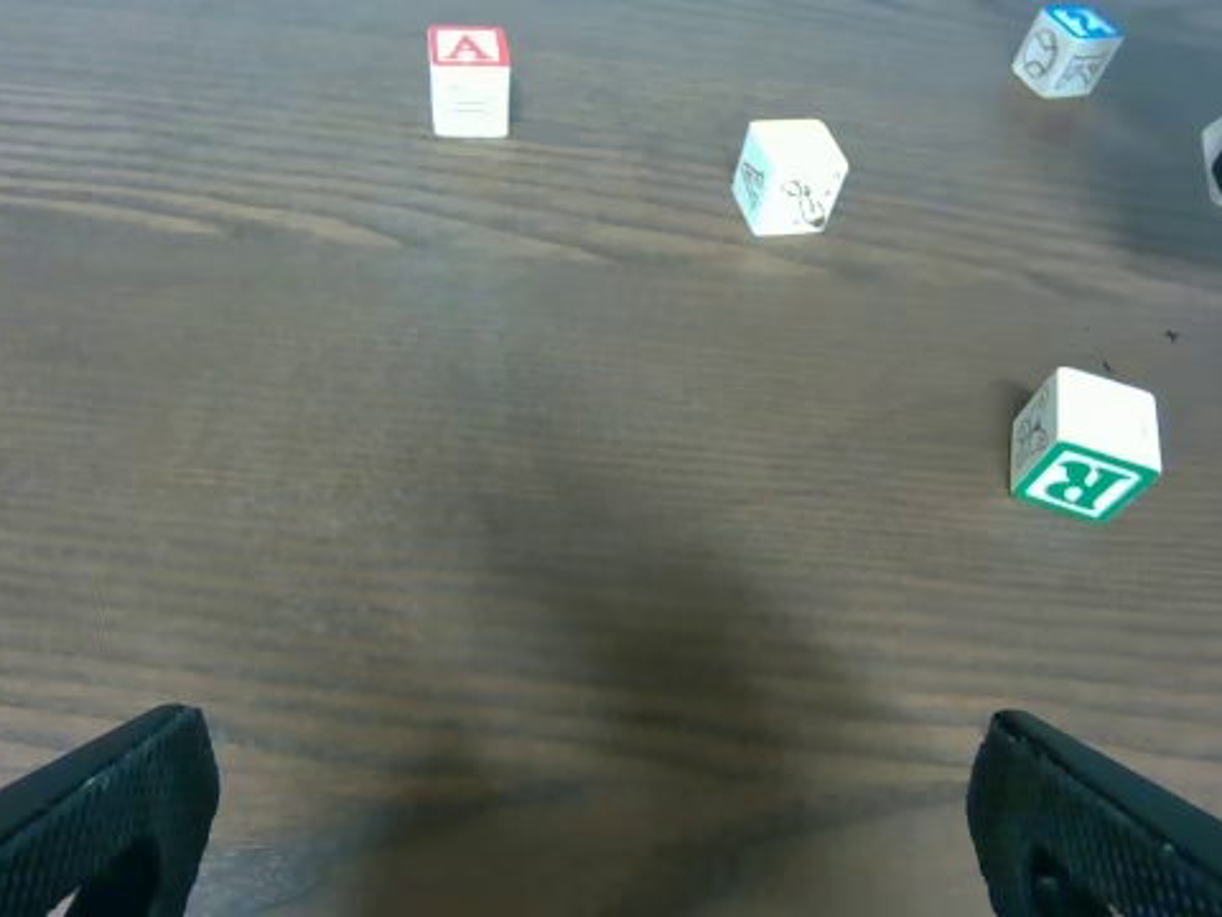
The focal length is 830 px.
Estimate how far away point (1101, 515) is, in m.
0.250
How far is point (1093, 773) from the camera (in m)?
0.076
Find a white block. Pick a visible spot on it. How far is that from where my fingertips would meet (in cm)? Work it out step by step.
Where the fingertips would meet: pixel (578, 753), depth ≈ 9.5 cm
White block: pixel (469, 54), depth ≈ 31.2 cm
Ahead = object depth − fingertip depth = 31.2 − 9.5 = 21.7 cm
Right of the fingertips ≈ -4.3 cm
Down from the fingertips ≈ -18.7 cm
Total distance = √(ahead² + right² + down²) = √(21.7² + (-4.3)² + (-18.7)²) = 29.0 cm
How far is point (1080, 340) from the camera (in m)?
0.302
